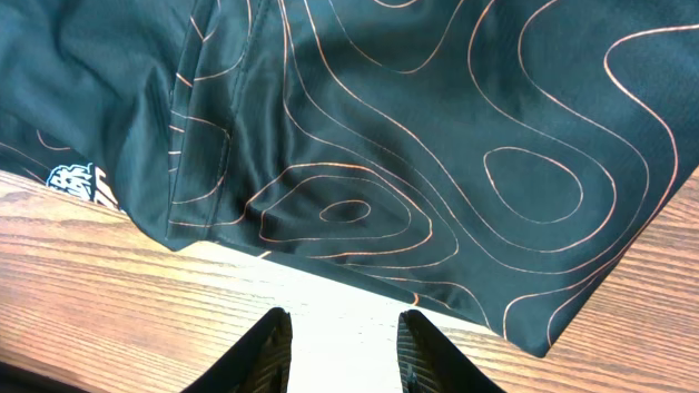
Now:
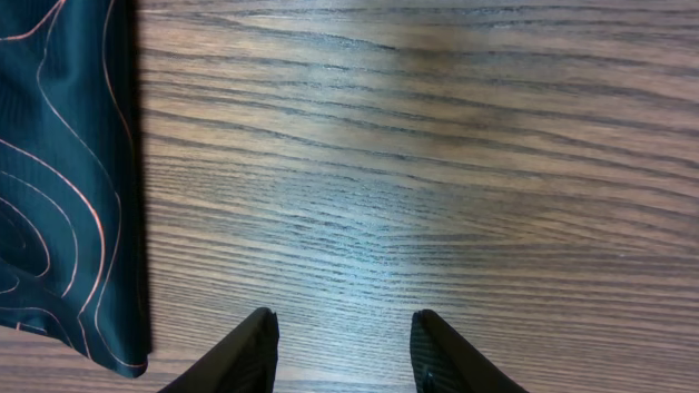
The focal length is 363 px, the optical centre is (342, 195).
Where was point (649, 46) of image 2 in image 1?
out of view
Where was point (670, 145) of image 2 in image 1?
out of view
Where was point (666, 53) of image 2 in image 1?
out of view
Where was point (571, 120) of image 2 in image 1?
out of view
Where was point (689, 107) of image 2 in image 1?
out of view
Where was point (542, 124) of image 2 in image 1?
out of view
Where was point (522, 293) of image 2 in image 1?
[677, 272]
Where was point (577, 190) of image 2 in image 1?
out of view
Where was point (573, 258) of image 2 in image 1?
out of view
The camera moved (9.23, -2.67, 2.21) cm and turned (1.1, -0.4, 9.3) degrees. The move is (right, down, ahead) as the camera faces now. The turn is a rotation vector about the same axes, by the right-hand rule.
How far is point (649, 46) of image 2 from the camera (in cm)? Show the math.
Match in image 1: out of view, so can't triangulate
Estimated depth ~ 10.6 cm
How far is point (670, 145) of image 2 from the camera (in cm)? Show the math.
Match in image 1: out of view, so can't triangulate
Estimated depth ~ 11.6 cm
